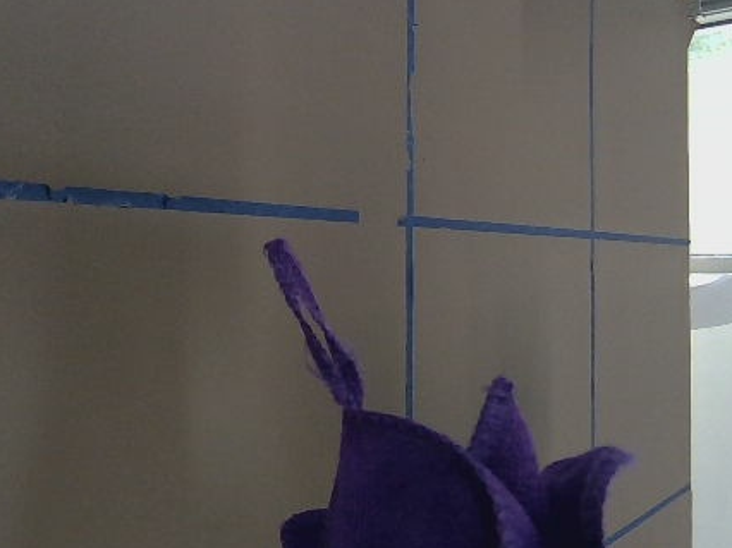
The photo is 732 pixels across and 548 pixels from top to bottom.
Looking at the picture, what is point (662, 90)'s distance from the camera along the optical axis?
1.237m

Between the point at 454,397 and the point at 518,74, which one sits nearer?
the point at 454,397

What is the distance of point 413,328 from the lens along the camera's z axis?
71.1 centimetres

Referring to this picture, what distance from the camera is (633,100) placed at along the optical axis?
1143 mm

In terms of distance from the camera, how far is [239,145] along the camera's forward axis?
54.6 cm

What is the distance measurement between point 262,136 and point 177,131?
0.075 meters

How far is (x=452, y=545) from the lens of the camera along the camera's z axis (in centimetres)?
21.0

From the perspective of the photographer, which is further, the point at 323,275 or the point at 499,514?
the point at 323,275

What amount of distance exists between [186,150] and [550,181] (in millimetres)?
535

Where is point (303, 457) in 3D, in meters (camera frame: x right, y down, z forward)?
(-0.047, 0.136, 0.598)

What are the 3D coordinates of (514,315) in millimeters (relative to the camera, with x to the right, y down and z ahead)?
(158, 44, 858)

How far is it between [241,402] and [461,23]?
43.9 cm

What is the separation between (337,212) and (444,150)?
169mm

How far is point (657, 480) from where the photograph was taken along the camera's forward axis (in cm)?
120.3

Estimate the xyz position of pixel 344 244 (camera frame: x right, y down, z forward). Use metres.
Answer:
(-0.017, -0.023, 0.636)

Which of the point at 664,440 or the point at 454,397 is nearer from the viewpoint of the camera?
the point at 454,397

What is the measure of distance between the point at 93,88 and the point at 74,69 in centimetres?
1.5

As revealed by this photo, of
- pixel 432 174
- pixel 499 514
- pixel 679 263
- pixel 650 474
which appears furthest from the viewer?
pixel 679 263

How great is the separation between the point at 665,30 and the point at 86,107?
1058 mm

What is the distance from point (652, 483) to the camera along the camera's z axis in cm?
118.4

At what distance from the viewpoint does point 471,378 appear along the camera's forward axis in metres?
0.791

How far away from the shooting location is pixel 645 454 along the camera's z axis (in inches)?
45.93

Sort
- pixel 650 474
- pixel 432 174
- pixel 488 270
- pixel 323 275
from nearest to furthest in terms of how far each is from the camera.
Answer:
pixel 323 275
pixel 432 174
pixel 488 270
pixel 650 474
